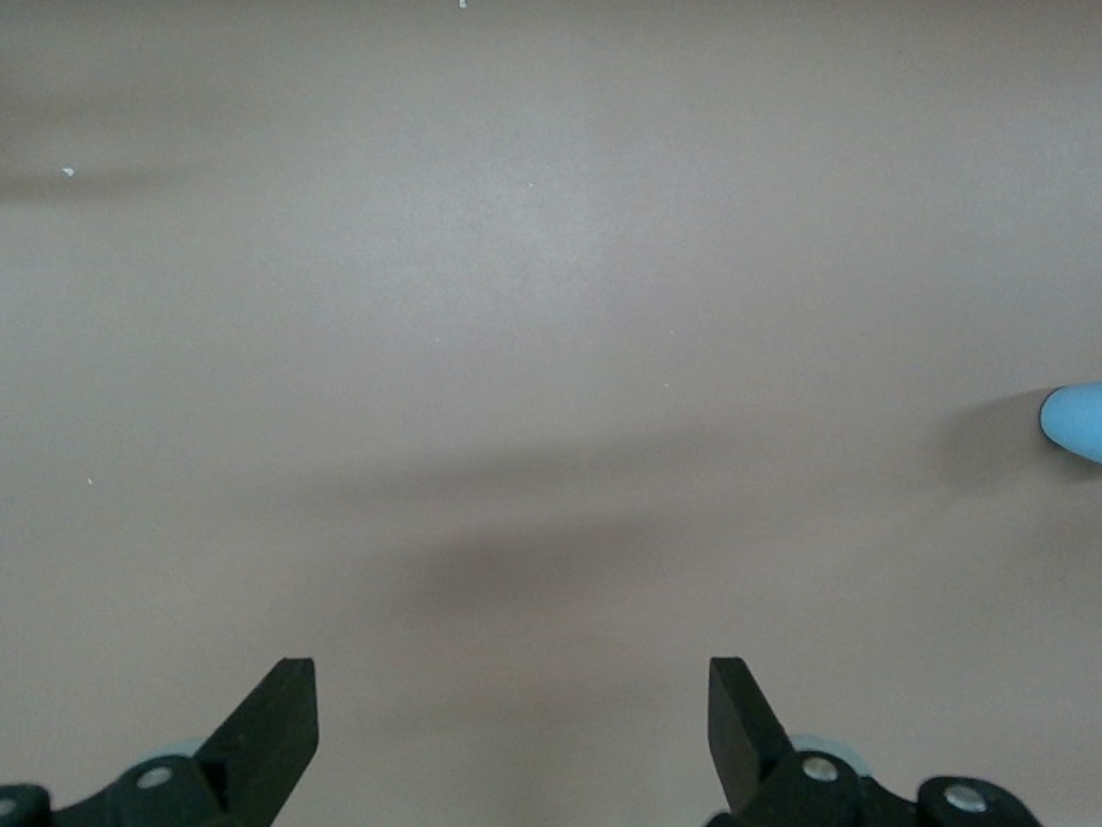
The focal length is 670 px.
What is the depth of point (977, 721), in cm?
65.2
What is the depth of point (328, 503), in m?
0.573
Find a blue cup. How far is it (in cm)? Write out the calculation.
Position in the image: (1077, 419)
Opposite edges: (1070, 386), (1070, 452)
Apparent size = 452 - 386 = 66 px
True size ~ 5.8 cm
Depth = focal length * true size / apparent size = 670 * 5.8 / 66 = 58.9 cm
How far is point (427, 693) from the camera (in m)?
0.611
